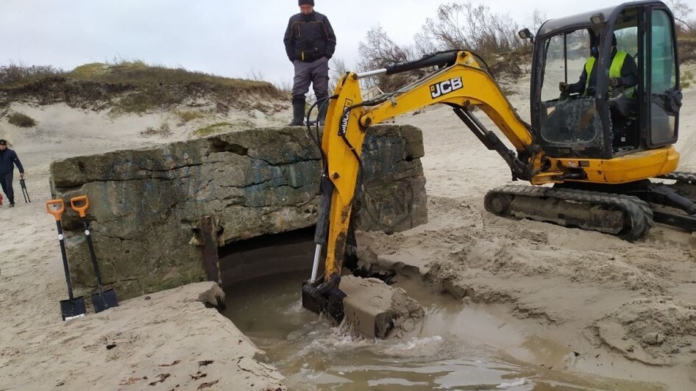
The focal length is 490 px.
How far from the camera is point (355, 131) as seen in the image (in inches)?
146

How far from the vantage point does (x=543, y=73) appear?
222 inches

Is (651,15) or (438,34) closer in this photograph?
(651,15)

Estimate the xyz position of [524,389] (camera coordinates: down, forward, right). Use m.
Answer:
(1.02, 2.55, 0.93)

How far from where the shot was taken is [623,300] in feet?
9.99

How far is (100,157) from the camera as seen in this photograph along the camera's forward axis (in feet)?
12.8

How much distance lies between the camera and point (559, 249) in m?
4.21

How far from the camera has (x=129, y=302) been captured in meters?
3.98

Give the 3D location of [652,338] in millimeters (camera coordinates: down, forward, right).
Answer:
(785, 2662, 1673)

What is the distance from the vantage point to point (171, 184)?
418 centimetres

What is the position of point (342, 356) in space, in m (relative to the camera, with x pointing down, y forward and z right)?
(1.05, 3.17, -0.04)

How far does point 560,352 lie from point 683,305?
789mm

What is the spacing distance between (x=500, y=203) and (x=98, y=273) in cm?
451

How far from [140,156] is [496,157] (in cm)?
783

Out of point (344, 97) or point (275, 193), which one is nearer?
point (344, 97)

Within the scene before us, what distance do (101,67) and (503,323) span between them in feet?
66.4

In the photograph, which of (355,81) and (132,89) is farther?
(132,89)

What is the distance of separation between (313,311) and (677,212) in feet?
13.4

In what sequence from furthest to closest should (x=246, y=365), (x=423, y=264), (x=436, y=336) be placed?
1. (x=423, y=264)
2. (x=436, y=336)
3. (x=246, y=365)

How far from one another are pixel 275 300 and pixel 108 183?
5.62ft

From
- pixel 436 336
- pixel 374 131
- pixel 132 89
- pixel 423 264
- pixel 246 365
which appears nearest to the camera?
pixel 246 365

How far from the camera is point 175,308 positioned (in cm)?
377

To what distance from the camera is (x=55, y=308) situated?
396 centimetres
